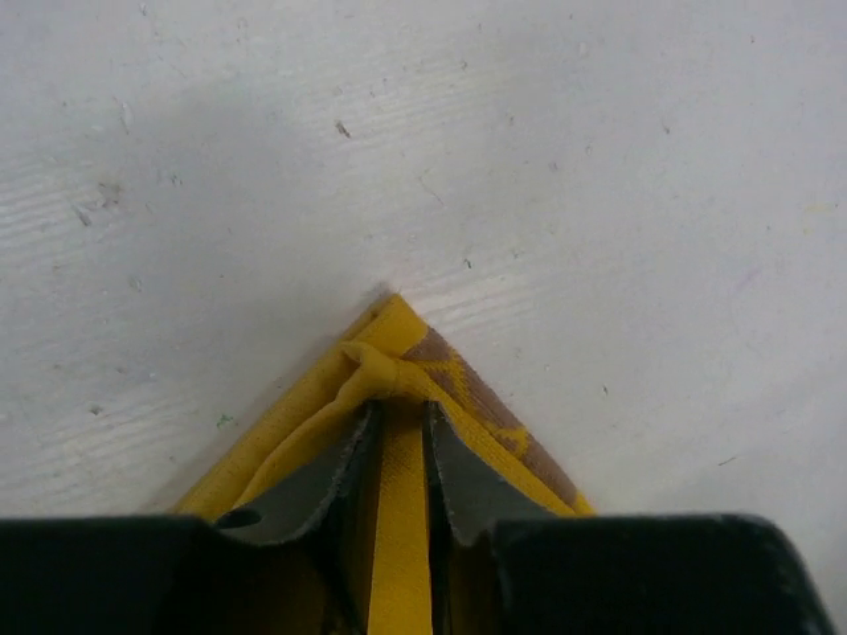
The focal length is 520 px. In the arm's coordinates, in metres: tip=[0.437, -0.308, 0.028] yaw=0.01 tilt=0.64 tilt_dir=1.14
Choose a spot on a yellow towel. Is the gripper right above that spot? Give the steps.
Yellow towel: pixel (389, 356)
Spot straight below the gripper: (401, 402)
Offset right in the image ≈ -0.002 m
Offset up in the image ≈ 0.013 m
Image right, in the arm's axes = (cos(yaw), sin(yaw)) = (cos(0.01), sin(0.01)) = (1.000, 0.010)
Image up, in the arm's axes = (-sin(yaw), cos(yaw)) = (-0.010, 1.000)
Move = offset right · image right + offset up · image up = -0.002 · (1.000, 0.010) + 0.013 · (-0.010, 1.000) = (-0.002, 0.013) m
New position = tip + move = (0.437, -0.308) + (-0.002, 0.013) = (0.435, -0.295) m
Distance to move = √((-0.002)² + 0.013²) = 0.013 m
Lined up (within 0.02 m)? 0.013 < 0.02, so yes
